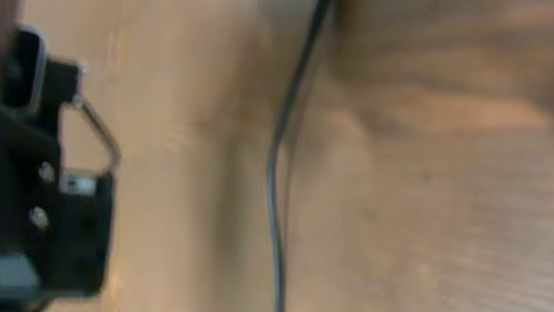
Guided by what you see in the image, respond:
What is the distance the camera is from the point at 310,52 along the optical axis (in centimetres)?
25.6

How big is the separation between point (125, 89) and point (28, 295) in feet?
2.113

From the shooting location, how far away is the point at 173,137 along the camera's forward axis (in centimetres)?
52.8

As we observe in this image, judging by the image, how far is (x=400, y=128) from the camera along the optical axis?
18.6 cm

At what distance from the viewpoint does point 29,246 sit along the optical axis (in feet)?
0.633

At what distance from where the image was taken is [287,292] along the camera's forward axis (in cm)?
27.3

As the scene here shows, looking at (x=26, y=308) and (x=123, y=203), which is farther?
(x=123, y=203)

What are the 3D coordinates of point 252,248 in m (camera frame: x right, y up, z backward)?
(-0.016, -0.063, -0.322)

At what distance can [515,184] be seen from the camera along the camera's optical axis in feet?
0.442

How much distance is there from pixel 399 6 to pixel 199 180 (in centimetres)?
28.7

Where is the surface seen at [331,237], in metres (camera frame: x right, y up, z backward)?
(0.028, -0.041, -0.231)

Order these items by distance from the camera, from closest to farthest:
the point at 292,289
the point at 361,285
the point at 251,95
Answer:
the point at 361,285 < the point at 292,289 < the point at 251,95

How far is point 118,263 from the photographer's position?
33.43 inches

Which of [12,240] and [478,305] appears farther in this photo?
[12,240]

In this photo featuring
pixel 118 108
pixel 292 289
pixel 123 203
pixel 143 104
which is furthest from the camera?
pixel 118 108

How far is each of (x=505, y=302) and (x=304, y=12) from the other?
18.9 cm

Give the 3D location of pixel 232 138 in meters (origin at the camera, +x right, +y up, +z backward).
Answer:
(-0.032, 0.013, -0.363)

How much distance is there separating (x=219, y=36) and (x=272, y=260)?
0.651 ft

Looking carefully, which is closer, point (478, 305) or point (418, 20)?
point (478, 305)

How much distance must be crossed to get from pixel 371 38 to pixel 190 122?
0.288 meters

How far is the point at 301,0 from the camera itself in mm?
270

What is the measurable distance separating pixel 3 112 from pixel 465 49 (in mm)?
159

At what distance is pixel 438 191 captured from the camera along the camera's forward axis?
165 millimetres
